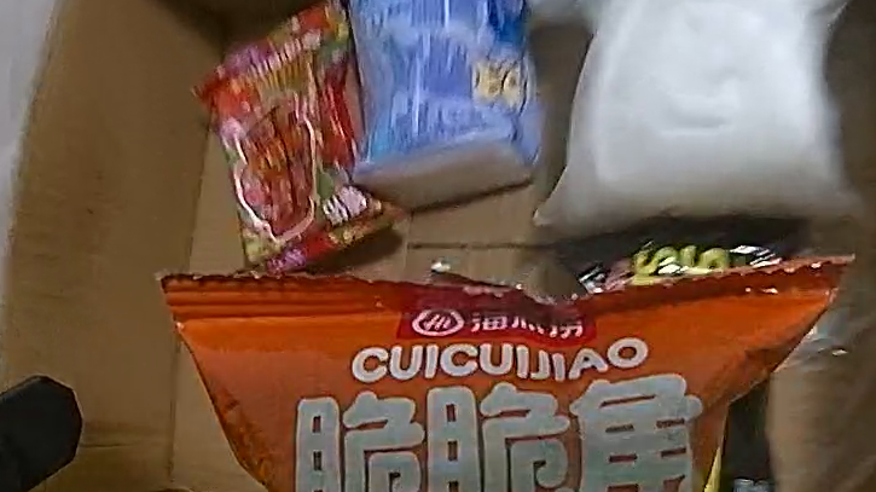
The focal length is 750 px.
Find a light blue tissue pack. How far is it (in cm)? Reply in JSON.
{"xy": [453, 126], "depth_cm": 25.6}
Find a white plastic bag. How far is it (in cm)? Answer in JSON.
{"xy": [702, 110], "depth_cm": 19.5}
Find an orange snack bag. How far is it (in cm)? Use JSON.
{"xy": [487, 470], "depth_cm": 7.3}
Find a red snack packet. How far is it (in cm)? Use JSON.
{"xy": [279, 99], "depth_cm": 28.6}
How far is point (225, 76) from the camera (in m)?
0.296
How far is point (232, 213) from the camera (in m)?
0.318
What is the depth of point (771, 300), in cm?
8.0
